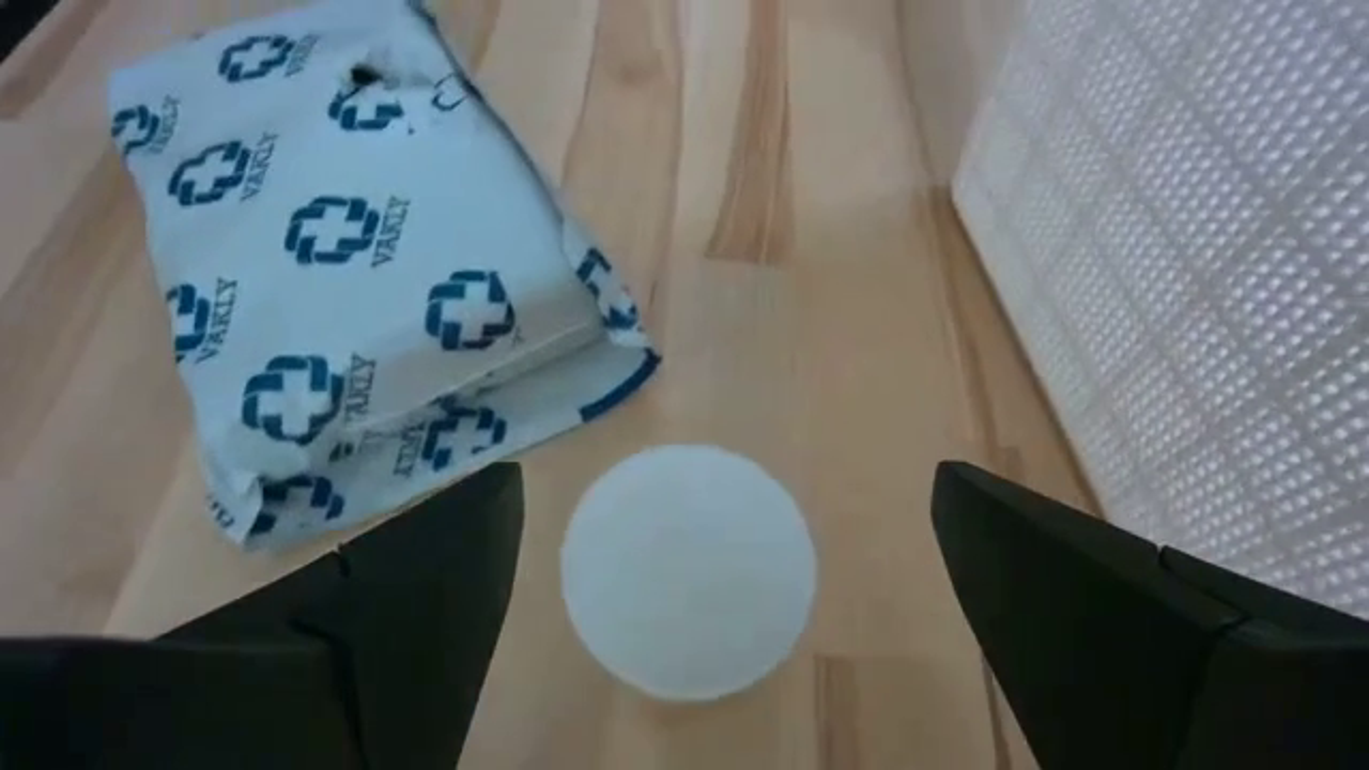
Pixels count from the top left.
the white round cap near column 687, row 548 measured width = 44 millimetres.
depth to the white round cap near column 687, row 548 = 123 millimetres.
